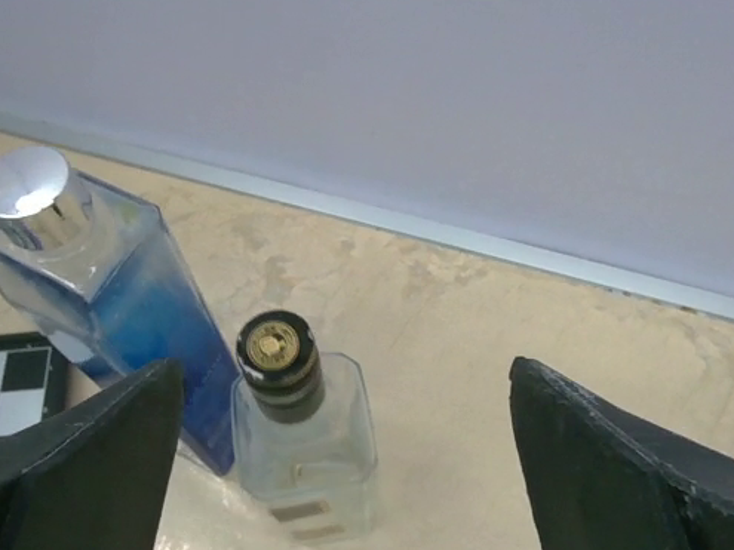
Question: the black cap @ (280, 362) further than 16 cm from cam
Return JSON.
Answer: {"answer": true}

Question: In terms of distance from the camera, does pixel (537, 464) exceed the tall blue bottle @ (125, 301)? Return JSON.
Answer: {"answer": false}

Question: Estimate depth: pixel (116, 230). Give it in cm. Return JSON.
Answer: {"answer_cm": 25.4}

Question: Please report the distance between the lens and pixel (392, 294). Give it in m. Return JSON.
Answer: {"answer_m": 0.553}

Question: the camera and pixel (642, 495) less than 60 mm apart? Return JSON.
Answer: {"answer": false}

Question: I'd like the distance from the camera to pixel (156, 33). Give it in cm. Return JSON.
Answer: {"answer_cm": 52.0}

